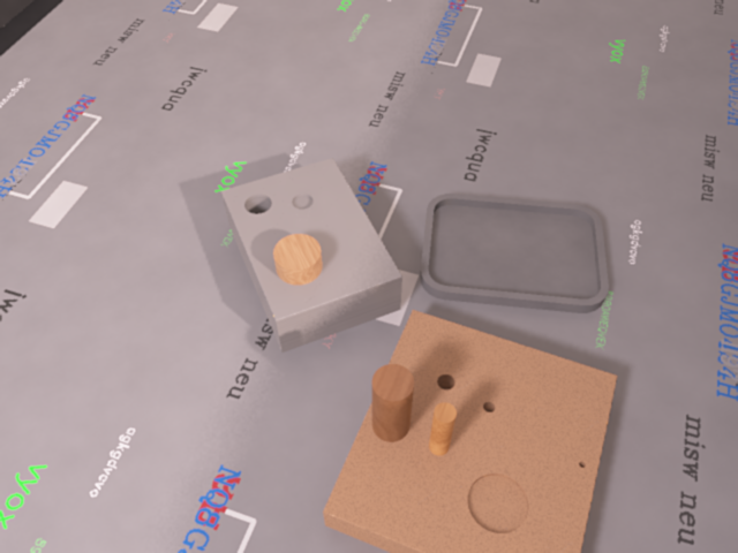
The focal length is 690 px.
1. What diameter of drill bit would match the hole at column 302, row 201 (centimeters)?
2 cm
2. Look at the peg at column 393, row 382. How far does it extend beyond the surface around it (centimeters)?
7 cm
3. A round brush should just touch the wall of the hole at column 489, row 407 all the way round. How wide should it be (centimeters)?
1 cm
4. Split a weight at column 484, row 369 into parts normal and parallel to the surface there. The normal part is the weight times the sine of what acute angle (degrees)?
90°
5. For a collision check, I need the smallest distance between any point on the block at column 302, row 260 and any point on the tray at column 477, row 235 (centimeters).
3 cm
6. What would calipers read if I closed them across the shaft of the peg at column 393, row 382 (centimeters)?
3 cm
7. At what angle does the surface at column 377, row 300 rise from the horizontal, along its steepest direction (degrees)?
90°
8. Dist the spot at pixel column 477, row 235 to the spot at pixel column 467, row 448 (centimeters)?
24 cm
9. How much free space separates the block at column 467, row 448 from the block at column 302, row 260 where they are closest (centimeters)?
2 cm
